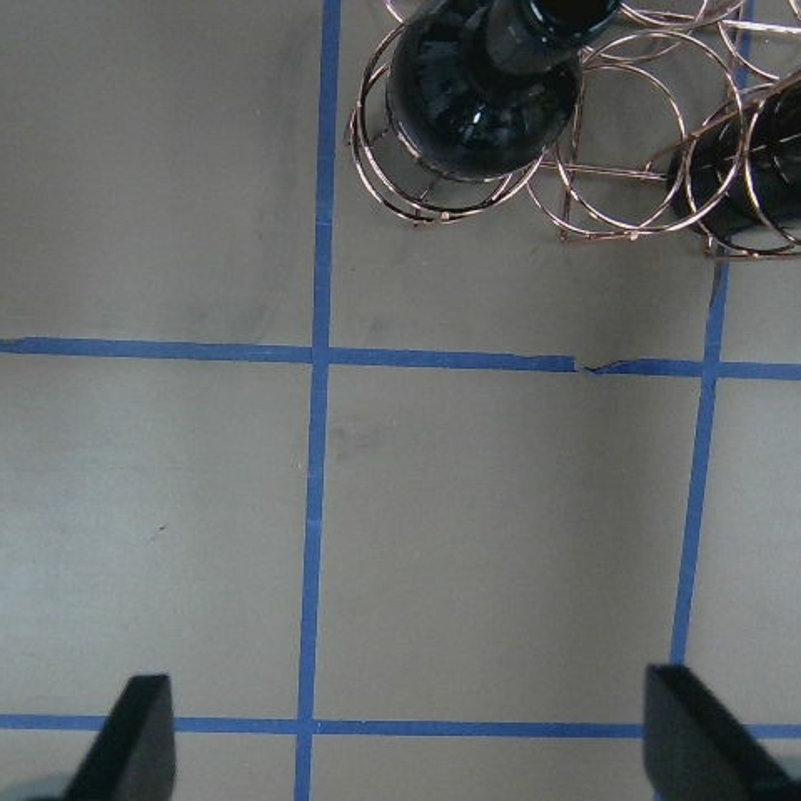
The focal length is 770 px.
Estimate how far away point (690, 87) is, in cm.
44.3
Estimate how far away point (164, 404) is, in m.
0.463
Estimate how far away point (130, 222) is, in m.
0.446
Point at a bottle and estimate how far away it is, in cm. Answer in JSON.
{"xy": [484, 70], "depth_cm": 25.7}
